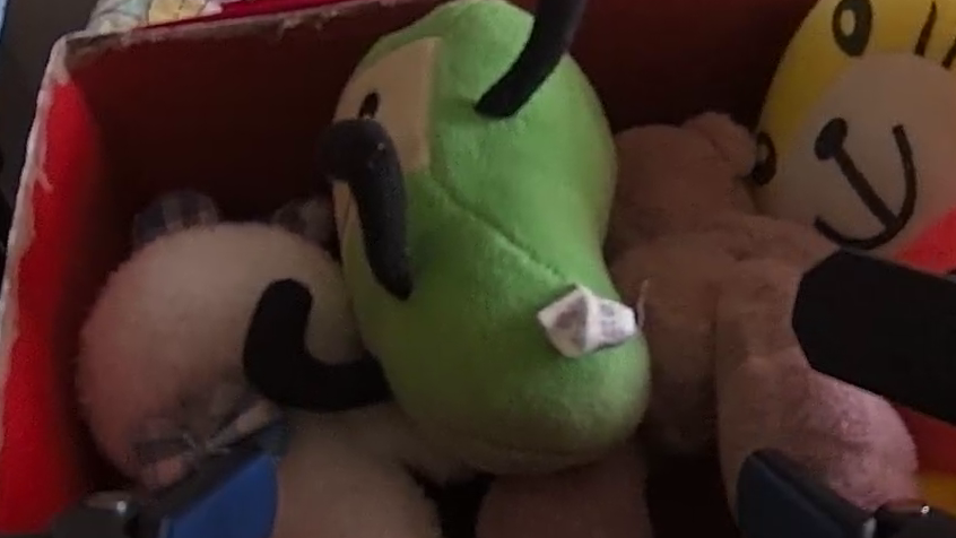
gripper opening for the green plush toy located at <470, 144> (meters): 0.062
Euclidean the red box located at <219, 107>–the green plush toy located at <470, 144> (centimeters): 10.5
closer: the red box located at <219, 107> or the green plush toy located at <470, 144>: green plush toy
